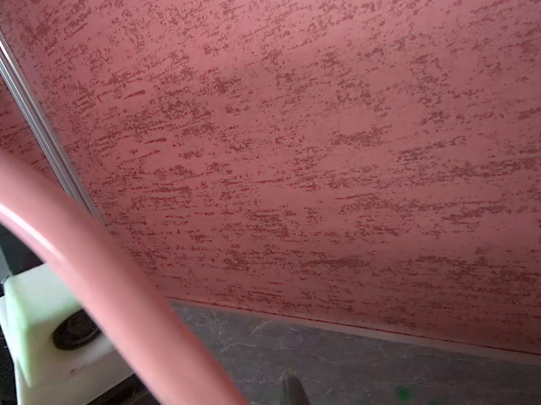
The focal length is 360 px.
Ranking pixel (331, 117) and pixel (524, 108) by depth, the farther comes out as pixel (331, 117).
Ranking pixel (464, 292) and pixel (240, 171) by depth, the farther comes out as pixel (240, 171).
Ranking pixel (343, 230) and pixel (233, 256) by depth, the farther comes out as pixel (233, 256).
